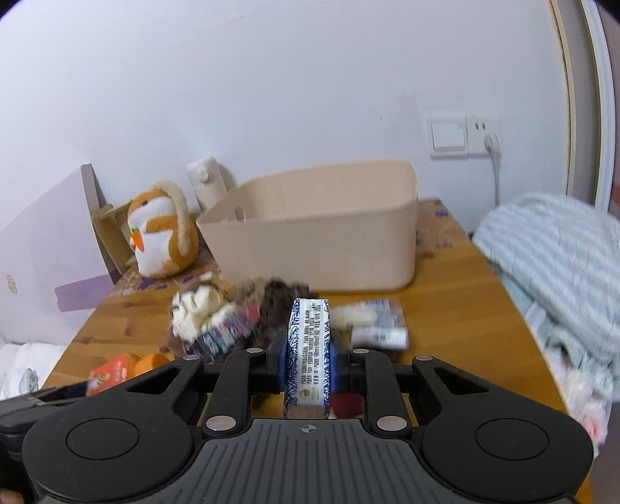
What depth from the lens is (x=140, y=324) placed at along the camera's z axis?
42.7 cm

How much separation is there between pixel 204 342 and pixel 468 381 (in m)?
0.20

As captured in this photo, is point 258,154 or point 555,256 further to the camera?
point 258,154

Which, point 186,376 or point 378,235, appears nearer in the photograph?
point 186,376

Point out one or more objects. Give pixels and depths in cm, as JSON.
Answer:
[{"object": "desk", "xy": [457, 310], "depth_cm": 30.3}, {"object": "beige bin", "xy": [329, 240], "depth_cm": 31.7}, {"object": "blue-patterned box", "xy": [308, 357], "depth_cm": 11.2}]

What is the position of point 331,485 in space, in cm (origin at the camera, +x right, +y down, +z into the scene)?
(0.4, 3.7, 4.0)

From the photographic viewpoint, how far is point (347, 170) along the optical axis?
0.46m

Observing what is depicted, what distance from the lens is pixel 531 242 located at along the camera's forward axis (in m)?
0.35

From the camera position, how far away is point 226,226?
0.34 metres

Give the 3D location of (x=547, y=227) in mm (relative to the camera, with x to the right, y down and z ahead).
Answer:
(380, -72, 340)

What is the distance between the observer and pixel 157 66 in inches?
17.25

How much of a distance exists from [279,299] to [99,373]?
0.17m

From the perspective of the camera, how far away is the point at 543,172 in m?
0.49

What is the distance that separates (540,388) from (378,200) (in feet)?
1.24

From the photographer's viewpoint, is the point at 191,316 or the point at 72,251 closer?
the point at 191,316

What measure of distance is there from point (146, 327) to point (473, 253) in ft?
1.73

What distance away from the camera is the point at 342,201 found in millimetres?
499

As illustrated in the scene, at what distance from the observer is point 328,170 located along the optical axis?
47.4 cm
